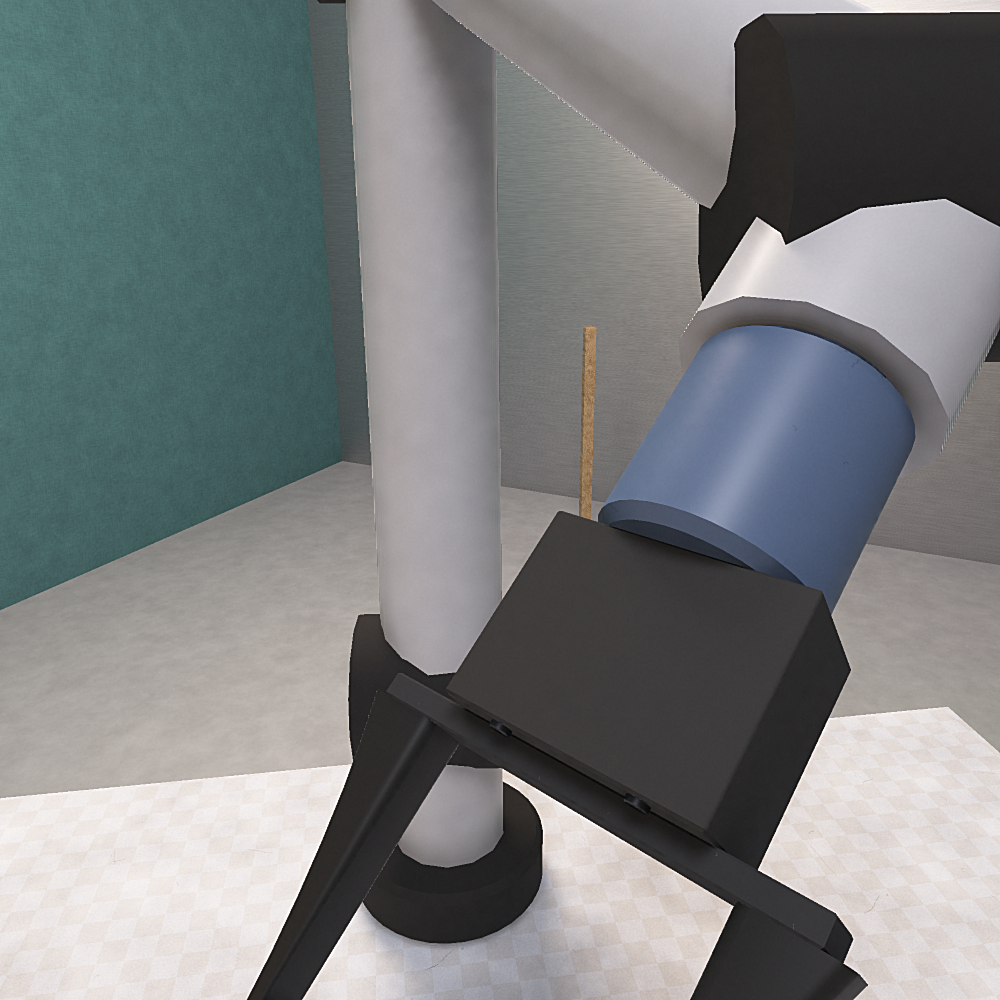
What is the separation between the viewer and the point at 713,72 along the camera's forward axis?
9.17 inches

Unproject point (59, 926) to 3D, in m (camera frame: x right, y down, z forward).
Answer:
(-0.253, 0.245, 0.490)

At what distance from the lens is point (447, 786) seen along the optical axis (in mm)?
465

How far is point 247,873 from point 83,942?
93mm

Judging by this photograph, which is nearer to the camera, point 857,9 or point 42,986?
point 857,9

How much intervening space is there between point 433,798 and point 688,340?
337mm

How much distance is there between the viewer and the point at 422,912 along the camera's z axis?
1.529ft

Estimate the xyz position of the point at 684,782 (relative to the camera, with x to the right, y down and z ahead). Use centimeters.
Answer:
(3.2, 4.9, 14.9)

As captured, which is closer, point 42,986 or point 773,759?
point 773,759

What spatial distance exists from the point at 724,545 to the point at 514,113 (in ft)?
9.404

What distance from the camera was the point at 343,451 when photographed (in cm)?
350.7

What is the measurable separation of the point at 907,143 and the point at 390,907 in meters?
0.445

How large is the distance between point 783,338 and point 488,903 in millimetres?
390

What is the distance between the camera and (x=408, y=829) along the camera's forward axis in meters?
0.485

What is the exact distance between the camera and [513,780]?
0.608 meters

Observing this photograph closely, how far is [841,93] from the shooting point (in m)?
0.186

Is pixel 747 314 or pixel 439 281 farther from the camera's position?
pixel 439 281

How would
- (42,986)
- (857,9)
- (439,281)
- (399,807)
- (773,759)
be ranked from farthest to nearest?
(42,986) > (439,281) > (857,9) > (399,807) > (773,759)

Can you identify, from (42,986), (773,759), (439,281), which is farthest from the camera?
(42,986)

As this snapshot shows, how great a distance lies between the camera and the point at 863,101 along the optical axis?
18.5cm

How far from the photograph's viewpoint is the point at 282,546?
8.781 feet

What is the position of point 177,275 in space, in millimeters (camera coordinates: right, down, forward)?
(-997, -694, 2638)

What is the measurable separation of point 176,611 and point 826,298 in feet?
7.571
